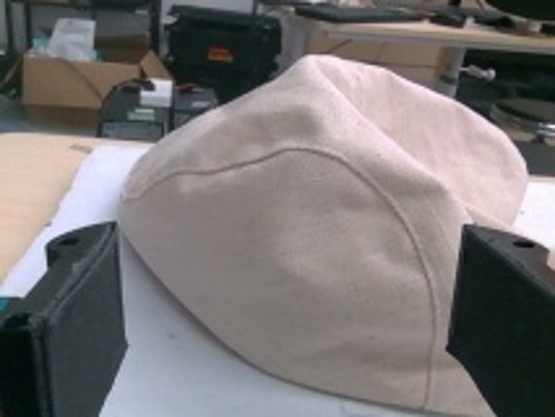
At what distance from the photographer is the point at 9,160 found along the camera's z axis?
409 millimetres

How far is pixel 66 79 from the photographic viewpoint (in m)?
2.31

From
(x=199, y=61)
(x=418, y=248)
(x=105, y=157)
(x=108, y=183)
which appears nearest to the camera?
(x=418, y=248)

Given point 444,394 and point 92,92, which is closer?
point 444,394

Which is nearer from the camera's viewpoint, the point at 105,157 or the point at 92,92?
the point at 105,157

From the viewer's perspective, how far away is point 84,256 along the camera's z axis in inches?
3.43

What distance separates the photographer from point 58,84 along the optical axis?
231.8 cm

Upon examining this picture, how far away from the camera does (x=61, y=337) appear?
0.07 metres

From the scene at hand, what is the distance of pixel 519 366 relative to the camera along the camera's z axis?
0.291ft

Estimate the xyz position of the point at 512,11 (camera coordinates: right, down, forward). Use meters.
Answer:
(0.629, -0.530, 1.602)

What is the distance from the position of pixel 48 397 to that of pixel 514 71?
298.2 centimetres

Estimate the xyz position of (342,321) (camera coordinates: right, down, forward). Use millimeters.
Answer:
(20, 36, 177)

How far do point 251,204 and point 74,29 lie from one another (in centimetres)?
249.5

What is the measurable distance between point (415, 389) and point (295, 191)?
3.16 inches

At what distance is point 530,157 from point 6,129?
78.77 inches

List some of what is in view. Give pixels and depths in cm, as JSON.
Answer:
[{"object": "cap", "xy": [334, 225], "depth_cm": 17.3}]

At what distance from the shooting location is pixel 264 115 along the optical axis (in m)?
0.19

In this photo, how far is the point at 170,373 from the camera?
0.20 metres
